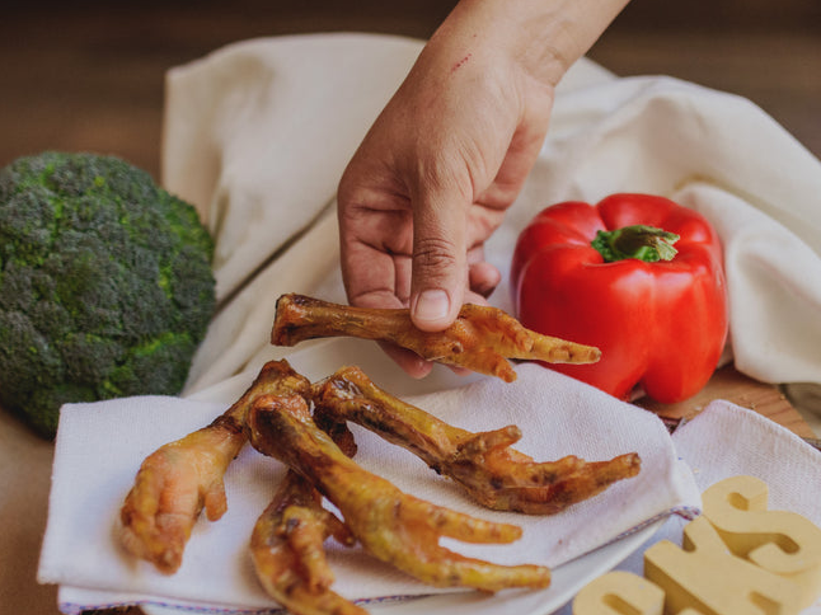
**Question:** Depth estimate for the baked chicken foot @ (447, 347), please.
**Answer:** 59.0 cm

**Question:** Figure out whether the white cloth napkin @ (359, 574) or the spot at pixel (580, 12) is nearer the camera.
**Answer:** the white cloth napkin @ (359, 574)

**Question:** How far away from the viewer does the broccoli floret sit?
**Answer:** 64.0 cm

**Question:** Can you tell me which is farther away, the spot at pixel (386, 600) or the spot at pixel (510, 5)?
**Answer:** the spot at pixel (510, 5)

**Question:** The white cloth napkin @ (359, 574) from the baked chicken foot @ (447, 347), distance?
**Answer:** 11.1 cm

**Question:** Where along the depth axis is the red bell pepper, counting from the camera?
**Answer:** 63.7 cm

